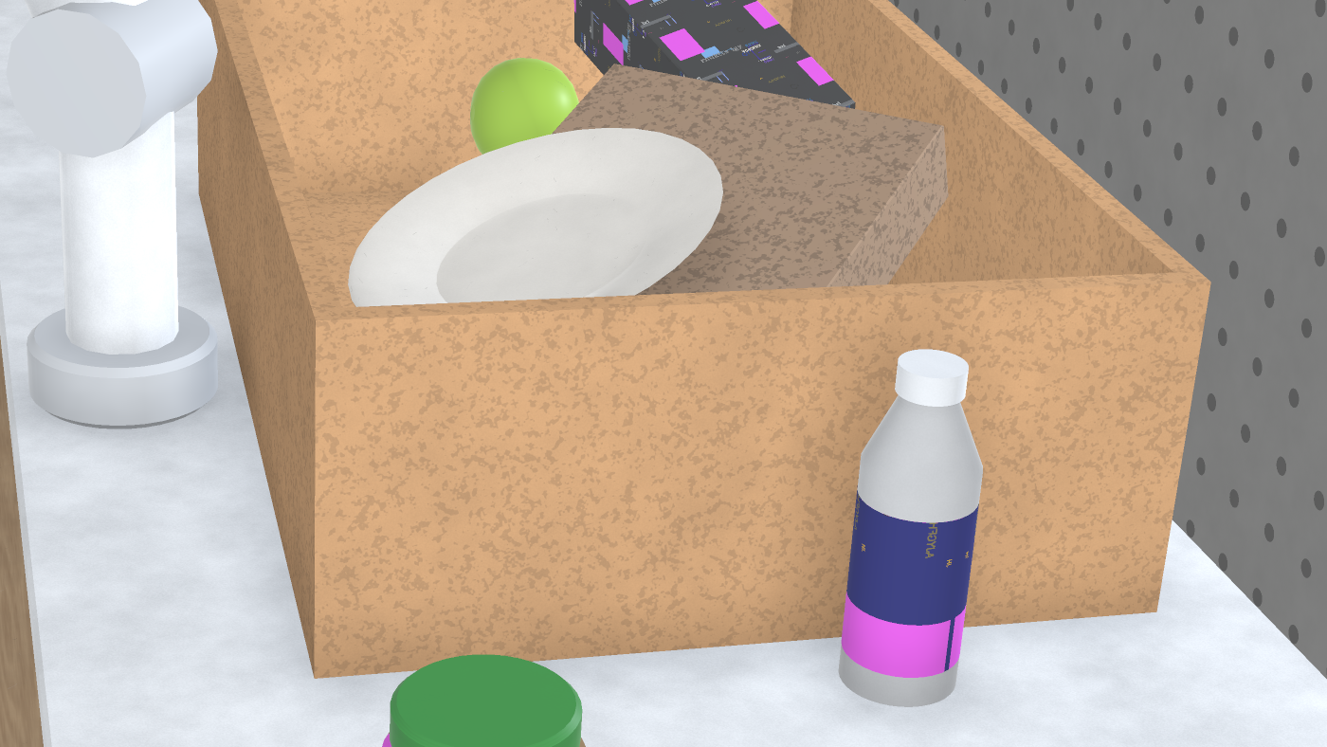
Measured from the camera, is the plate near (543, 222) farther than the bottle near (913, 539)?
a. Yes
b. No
a
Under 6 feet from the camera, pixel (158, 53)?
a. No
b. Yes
b
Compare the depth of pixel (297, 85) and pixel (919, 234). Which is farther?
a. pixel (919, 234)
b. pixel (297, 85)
b
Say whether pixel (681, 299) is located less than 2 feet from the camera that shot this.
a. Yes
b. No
b
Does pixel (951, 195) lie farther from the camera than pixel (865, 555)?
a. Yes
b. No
a
